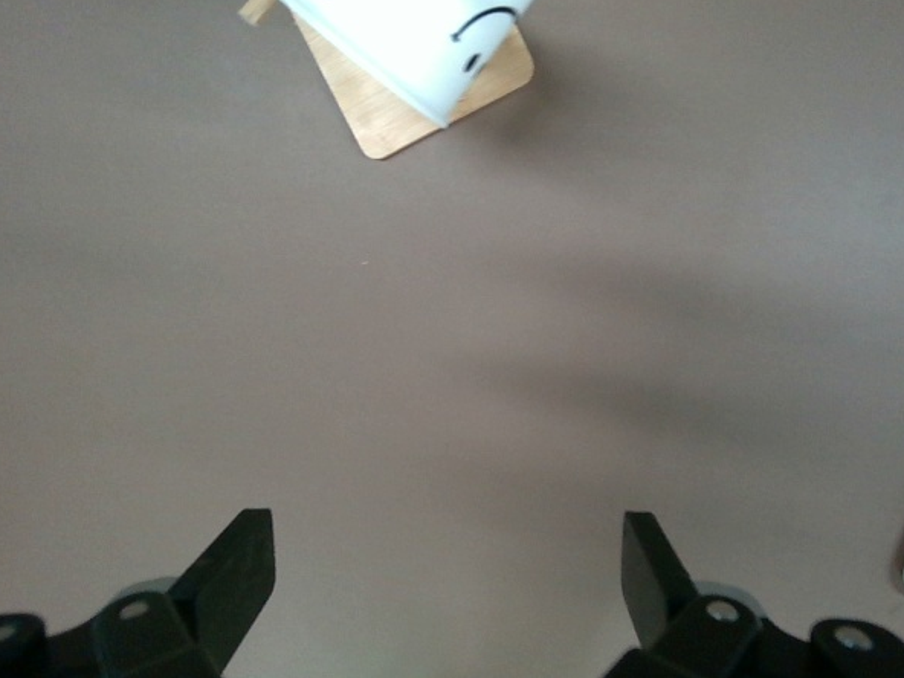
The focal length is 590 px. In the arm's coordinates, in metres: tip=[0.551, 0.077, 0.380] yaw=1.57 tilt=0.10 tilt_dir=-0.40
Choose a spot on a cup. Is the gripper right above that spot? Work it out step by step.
Cup: at (429, 16)
Where the gripper would land: (491, 312)
Gap right in the picture ≈ -0.013 m
Gap up in the picture ≈ 0.165 m
Picture right, in the arm's axes = (cos(yaw), sin(yaw)) = (cos(1.57), sin(1.57)) = (0.001, 1.000)
Picture up, in the arm's axes = (-sin(yaw), cos(yaw)) = (-1.000, 0.001)
Move = gap right · picture right + gap up · picture up = -0.013 · (0.001, 1.000) + 0.165 · (-1.000, 0.001) = (-0.165, -0.013) m
New position = tip + move = (0.551, 0.077) + (-0.165, -0.013) = (0.386, 0.064) m
Length of the move = √((-0.165)² + (-0.013)²) = 0.166 m
Lined up (within 0.02 m)? 0.166 ≥ 0.02, so no
